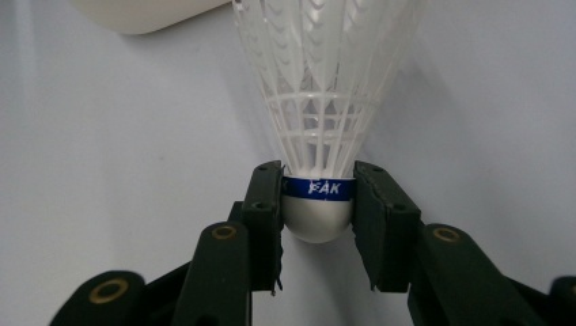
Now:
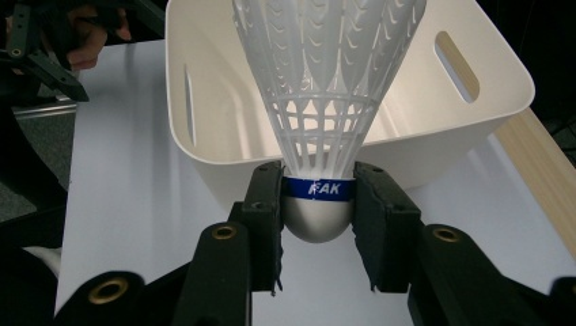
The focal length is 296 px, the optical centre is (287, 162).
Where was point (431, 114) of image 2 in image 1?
out of view
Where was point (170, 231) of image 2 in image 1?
[18, 94]
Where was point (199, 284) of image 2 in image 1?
on the gripper
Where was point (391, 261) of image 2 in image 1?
on the gripper
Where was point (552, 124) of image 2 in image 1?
out of view
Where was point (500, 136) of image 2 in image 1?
out of view
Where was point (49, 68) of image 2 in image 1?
moved
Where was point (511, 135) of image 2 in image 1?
out of view
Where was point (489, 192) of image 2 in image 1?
out of view
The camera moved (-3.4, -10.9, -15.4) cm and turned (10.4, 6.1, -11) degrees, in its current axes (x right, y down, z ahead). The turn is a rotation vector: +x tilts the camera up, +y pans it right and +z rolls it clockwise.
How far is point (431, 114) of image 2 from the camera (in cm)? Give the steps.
Match in image 1: out of view, so can't triangulate
Depth: about 32.2 cm
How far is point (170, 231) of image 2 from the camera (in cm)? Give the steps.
Match in image 1: (18, 94)
Lens distortion: small
Without the rotation = (18, 94) rotated by (-10.4, -6.1, 11) degrees = (-17, 89)
Disparity in x = -17 - 170 = -187 px
Pixels from centre = -17 - 287 = -304 px
Depth = (focal length * move right - pixels from centre * move ahead) / disparity = (296 * (-3.4) - (-304) * (-15.4)) / (-187) = (-1006.4 - 4681.6) / (-187) = -5688 / (-187) = 30.4 cm
